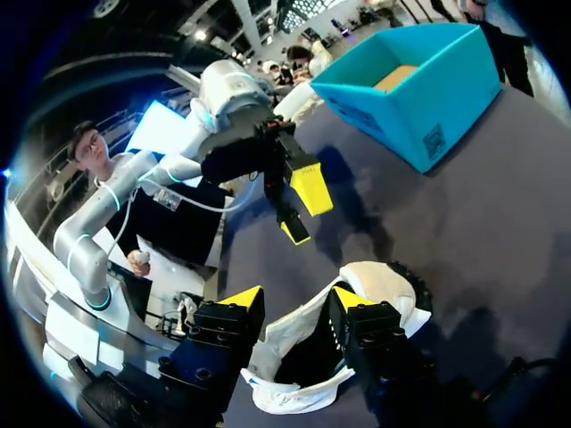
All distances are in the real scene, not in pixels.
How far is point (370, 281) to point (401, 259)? About 12.2 cm.
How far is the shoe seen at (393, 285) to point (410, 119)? About 18.4 cm.
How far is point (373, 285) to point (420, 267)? About 11.9 cm.
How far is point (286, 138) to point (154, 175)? About 54.8 cm.
